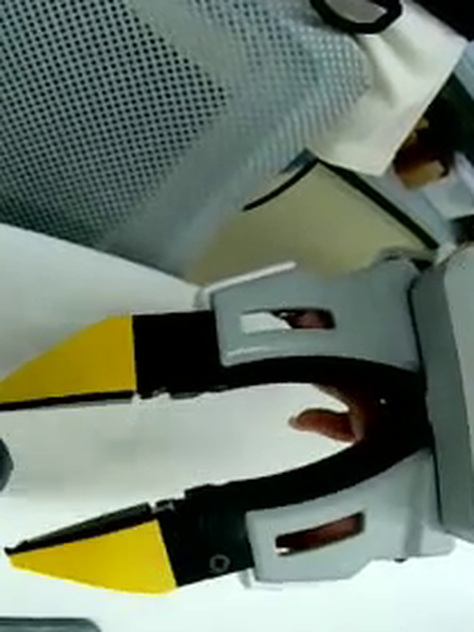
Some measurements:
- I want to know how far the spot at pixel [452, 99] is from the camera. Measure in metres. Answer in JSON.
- {"answer_m": 1.213}
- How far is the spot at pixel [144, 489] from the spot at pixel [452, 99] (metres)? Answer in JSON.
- {"answer_m": 1.403}
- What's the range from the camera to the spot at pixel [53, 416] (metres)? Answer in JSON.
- {"answer_m": 0.209}
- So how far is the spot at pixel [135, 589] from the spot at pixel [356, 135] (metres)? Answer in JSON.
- {"answer_m": 0.232}
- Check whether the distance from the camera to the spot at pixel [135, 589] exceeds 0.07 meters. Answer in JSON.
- {"answer": true}
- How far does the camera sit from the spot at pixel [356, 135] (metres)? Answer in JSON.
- {"answer_m": 0.241}
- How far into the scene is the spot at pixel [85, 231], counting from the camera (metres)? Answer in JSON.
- {"answer_m": 0.264}
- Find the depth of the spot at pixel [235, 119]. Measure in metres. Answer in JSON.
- {"answer_m": 0.224}
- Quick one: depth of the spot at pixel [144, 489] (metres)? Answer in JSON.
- {"answer_m": 0.228}
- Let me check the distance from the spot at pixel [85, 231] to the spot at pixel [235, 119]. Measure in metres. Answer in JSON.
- {"answer_m": 0.104}
